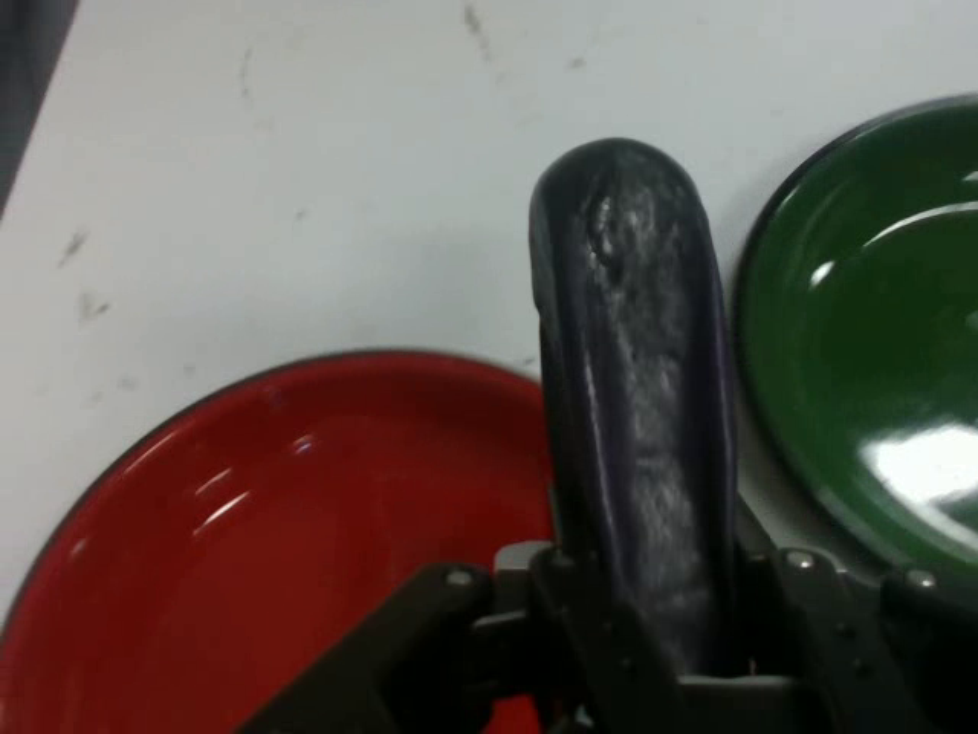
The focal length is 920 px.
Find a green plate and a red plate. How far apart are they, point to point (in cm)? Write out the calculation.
Green plate: at (858, 289), depth ≈ 35.6 cm
Red plate: at (266, 516), depth ≈ 34.3 cm
Difference in the image plane ≈ 23.9 cm
Depth difference = 35.6 − 34.3 = 1.3 cm
Total distance = √(difference in the image plane² + depth difference²) = √(23.9² + 1.3²) = 23.9 cm
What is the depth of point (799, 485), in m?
0.307
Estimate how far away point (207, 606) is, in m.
0.331
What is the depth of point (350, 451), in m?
0.346
